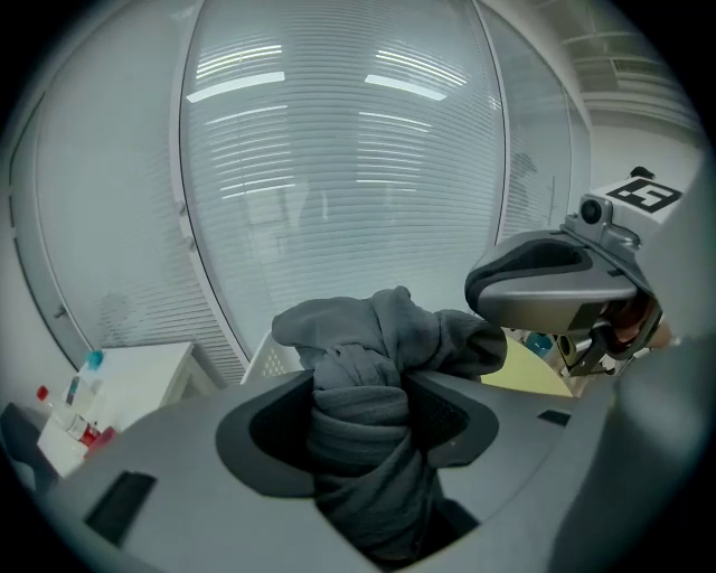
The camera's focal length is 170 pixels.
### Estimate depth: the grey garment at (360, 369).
About 10 cm.

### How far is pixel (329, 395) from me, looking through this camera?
It's 9 cm away.

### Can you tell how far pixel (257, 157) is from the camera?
32 cm.

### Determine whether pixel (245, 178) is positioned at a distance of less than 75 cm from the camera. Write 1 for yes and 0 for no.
1

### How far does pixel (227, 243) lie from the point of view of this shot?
39 cm.

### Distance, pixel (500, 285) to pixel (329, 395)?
Around 11 cm, point to point.

